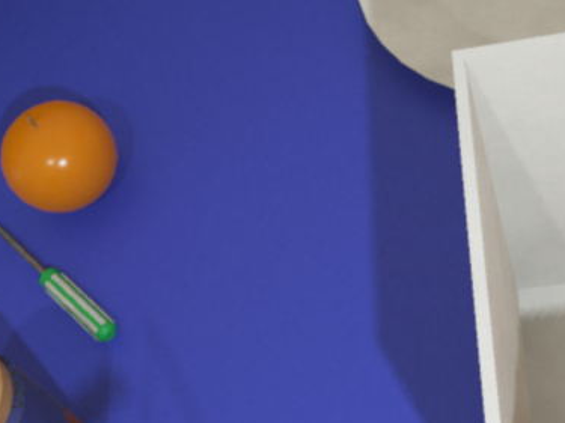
From the viewpoint of this photo, the surface at column 193, row 389 is 67.5 cm away.
The camera is separated from the surface at column 61, row 128 by 72.4 cm.
The estimated depth of the surface at column 552, row 199 from the camera is 56.1 cm.
The scene depth at the surface at column 51, row 97 is 83.5 cm.
